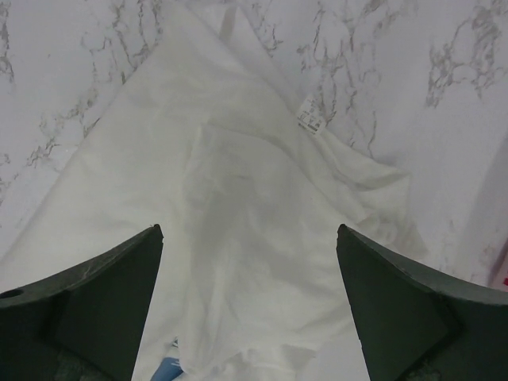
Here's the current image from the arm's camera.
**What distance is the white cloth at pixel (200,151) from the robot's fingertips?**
100 mm

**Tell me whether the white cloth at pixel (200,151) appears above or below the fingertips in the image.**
above

